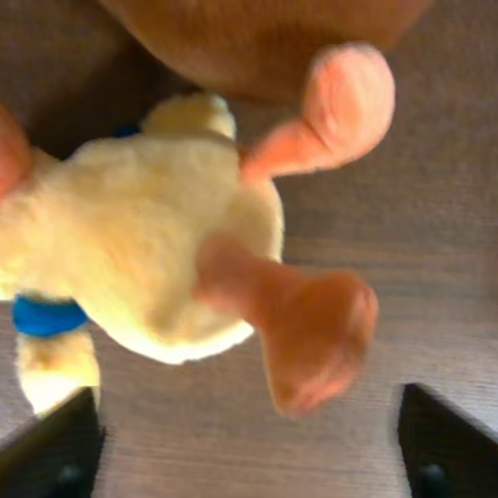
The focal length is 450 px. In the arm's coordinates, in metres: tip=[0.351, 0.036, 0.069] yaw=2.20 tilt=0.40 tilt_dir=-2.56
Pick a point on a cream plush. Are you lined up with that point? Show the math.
Cream plush: at (132, 230)
Where the gripper would land: (247, 323)
Gap right in the image ≈ -0.032 m
Gap up in the image ≈ 0.037 m
Image right, in the arm's axes = (cos(yaw), sin(yaw)) = (cos(2.20), sin(2.20)) = (-0.589, 0.808)
Image up, in the arm's axes = (-sin(yaw), cos(yaw)) = (-0.808, -0.589)
Move = gap right * image right + gap up * image up = -0.032 * (-0.589, 0.808) + 0.037 * (-0.808, -0.589) = (-0.011, -0.048) m
Goal = tip + move = (0.351, 0.036) + (-0.011, -0.048) = (0.340, -0.012) m
Length of the move = sqrt((-0.011)^2 + (-0.048)^2) = 0.049 m
Lined up (within 0.02 m)? 0.049 >= 0.02, so no
